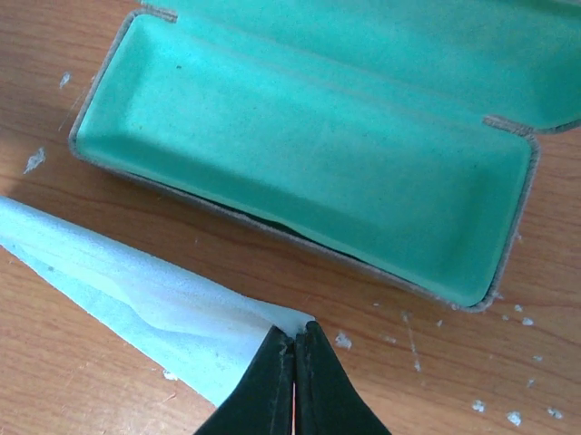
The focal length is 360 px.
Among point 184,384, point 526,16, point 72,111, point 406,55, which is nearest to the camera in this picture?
point 526,16

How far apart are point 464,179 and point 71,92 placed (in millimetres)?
171

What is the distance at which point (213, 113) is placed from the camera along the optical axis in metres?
0.148

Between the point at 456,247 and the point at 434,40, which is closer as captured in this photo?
the point at 434,40

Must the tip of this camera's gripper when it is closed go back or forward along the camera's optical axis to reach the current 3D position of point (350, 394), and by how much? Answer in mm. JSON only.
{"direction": "back", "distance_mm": 36}

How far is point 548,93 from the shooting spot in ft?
0.335

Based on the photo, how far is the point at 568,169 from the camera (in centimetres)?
13.3

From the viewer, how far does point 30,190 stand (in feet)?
0.500

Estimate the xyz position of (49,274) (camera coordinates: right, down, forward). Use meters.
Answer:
(-0.098, 0.024, 0.144)

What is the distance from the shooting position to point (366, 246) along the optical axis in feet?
0.442

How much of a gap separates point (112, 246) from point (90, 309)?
0.116ft

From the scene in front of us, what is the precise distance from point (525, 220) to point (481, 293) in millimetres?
40

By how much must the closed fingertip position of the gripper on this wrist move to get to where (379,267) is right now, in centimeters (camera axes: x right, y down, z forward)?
(3.0, -1.4, 2.8)

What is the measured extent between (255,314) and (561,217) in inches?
4.66

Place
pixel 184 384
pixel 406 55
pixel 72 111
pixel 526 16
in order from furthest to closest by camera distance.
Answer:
pixel 72 111 → pixel 184 384 → pixel 406 55 → pixel 526 16

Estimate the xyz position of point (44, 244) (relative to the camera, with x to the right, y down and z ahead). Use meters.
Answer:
(-0.095, 0.011, 0.136)

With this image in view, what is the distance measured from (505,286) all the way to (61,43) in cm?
21.5

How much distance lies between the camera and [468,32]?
94mm

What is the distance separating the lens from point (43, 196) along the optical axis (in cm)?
15.1

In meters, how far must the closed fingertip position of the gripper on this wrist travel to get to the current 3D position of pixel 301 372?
0.027

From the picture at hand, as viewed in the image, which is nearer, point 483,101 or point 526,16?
point 526,16

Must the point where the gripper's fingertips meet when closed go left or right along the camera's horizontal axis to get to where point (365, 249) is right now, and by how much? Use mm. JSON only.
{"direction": "right", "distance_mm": 27}

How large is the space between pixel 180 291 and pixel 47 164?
9.3 cm

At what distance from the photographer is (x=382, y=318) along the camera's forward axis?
0.433 feet

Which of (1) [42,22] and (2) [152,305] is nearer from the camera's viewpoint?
(2) [152,305]

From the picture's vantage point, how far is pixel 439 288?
0.118 meters

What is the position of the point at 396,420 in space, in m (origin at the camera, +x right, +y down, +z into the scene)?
(0.038, 0.074, 0.127)
